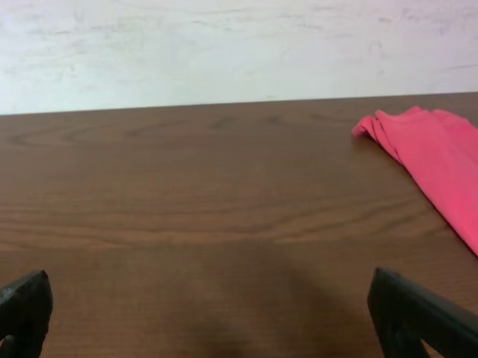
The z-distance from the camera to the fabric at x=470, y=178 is 34.8 centimeters.
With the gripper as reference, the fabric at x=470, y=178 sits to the right.
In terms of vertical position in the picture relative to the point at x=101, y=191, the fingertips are further down.
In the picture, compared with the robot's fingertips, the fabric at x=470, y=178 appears higher.
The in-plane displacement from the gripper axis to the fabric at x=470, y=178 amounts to 28.5 centimeters right and 7.4 centimeters down.
